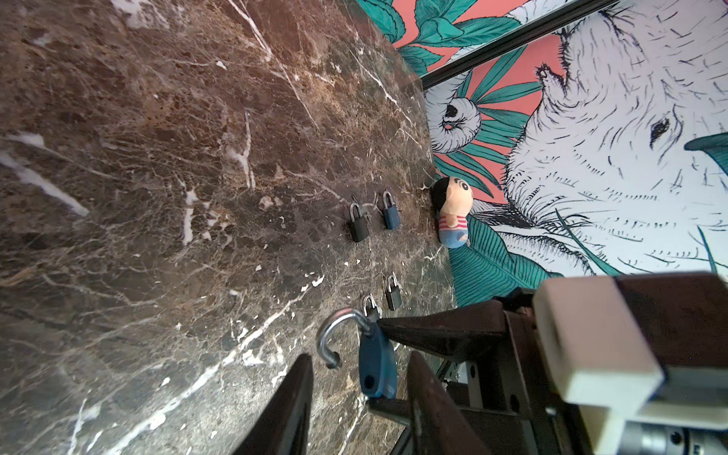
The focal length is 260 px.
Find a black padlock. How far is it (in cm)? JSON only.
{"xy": [393, 291], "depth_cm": 42.0}
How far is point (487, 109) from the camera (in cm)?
75.2
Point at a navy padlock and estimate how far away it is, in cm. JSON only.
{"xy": [393, 223], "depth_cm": 44.6}
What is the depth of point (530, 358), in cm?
13.6
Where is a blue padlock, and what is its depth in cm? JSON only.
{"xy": [377, 364], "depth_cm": 14.8}
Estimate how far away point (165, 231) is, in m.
0.178
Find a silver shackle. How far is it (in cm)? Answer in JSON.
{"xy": [365, 327], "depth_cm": 15.6}
